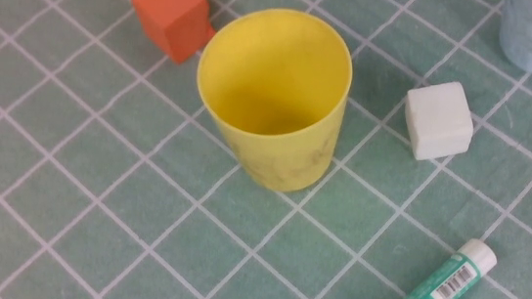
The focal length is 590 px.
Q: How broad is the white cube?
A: 3.6 centimeters
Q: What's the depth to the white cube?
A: 35.2 centimeters
